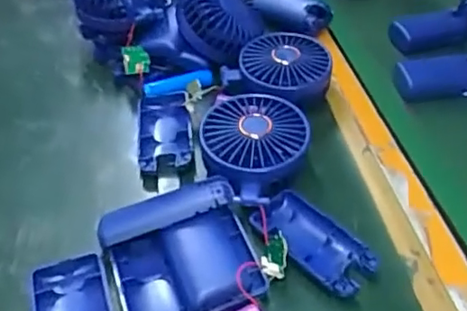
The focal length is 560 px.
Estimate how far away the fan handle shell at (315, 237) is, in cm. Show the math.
Opposite edges: (267, 206), (359, 286)
Actual size: about 8.8 cm
Size in pixels = sqrt((359 - 267)^2 + (286 - 206)^2) = 122 px
Distance from the camera = focal length * actual size / size in pixels = 560 * 8.8 / 122 = 40.4 cm
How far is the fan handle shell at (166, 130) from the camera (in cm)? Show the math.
Opposite edges: (157, 97), (157, 176)
Actual size: about 6.8 cm
Size in pixels = 176 - 97 = 79 px
Distance from the camera = focal length * actual size / size in pixels = 560 * 6.8 / 79 = 48.2 cm
